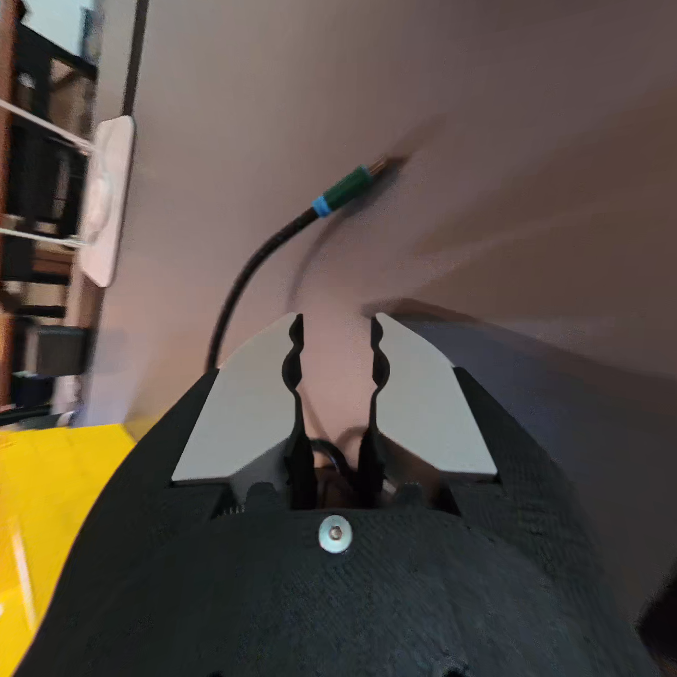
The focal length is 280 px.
For the yellow bin near (44, 513) and the green plug near (346, 190), which is farther from the camera?
the yellow bin
How far does the yellow bin near (44, 513) sit from the green plug near (346, 190)?
13 in
9 in — is the grey table near (476, 146) closer than that to the camera?
yes
Guess how far the spot at pixel (320, 251) is from the lens.
7 in
Depth difference? the spot at pixel (287, 286) vs. the spot at pixel (563, 353).
3 in
Is the camera more than 20 in away from the spot at pixel (227, 99)?
no
